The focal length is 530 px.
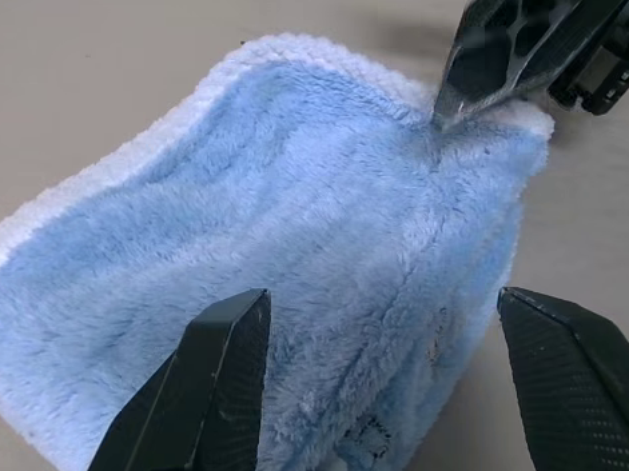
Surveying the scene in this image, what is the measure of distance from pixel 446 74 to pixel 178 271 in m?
0.088

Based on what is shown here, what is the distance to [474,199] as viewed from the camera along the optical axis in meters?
0.144

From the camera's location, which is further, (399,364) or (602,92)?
(602,92)

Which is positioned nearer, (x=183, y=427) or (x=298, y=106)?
(x=183, y=427)

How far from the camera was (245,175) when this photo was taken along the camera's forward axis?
0.178 meters

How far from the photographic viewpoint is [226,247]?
0.151 metres

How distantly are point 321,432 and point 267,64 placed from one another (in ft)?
0.399

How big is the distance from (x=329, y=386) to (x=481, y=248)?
0.192ft

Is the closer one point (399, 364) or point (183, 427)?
point (183, 427)

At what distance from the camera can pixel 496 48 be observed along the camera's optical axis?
0.130 meters

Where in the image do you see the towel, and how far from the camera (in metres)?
(309, 275), 0.134 metres

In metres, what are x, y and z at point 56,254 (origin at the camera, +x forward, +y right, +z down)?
(0.143, -0.069, 0.005)

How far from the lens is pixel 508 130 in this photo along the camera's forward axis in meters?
0.152

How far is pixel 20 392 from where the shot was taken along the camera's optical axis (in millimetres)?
121

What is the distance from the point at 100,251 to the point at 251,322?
0.077m

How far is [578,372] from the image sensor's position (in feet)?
0.231

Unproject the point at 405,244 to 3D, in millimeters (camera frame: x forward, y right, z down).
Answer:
(136, 24, 3)

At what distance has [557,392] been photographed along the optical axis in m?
0.077
